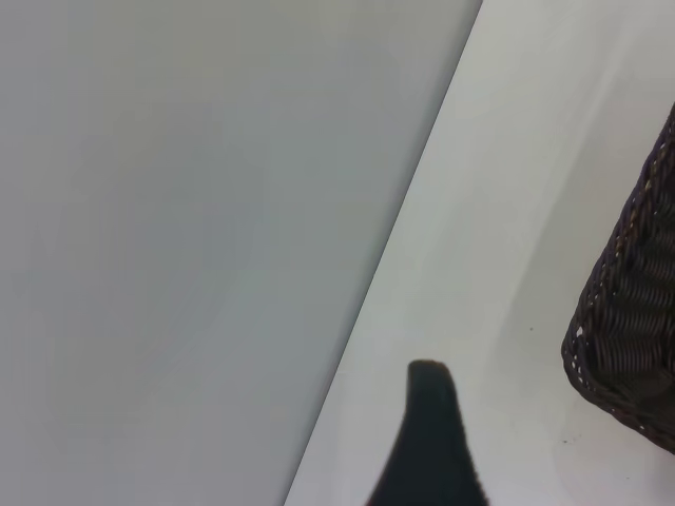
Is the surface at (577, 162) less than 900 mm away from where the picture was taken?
Yes
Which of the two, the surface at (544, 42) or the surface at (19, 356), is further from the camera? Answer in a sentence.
Out of the surface at (544, 42) and the surface at (19, 356), the one further from the camera is the surface at (544, 42).
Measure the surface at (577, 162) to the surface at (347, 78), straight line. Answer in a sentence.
From the surface at (577, 162) to the surface at (347, 78) it is 243 mm.
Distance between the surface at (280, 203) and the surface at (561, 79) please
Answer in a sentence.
Taking depth into account, the surface at (280, 203) and the surface at (561, 79) are 299 mm apart.
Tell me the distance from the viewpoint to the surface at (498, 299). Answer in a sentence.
In camera coordinates, the surface at (498, 299) has a depth of 620 mm.
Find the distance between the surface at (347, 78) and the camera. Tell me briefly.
The surface at (347, 78) is at a depth of 667 mm.
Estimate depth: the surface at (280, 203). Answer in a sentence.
The distance between the lens and the surface at (280, 203) is 657 mm.
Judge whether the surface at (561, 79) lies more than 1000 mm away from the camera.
No
